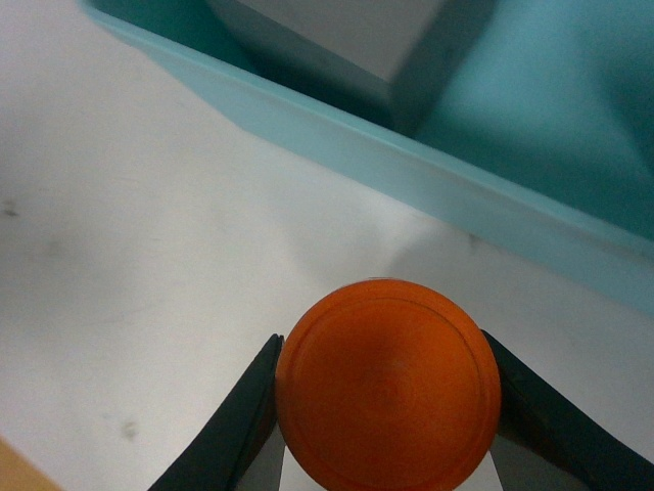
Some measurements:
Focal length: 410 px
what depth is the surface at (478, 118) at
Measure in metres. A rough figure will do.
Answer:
0.20 metres
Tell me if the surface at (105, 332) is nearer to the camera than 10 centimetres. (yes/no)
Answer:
no
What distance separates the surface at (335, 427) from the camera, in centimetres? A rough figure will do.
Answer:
8 centimetres
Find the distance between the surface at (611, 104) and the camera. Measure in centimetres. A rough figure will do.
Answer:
19 centimetres
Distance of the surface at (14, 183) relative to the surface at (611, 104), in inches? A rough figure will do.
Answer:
13 inches
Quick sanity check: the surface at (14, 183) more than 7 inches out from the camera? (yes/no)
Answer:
yes
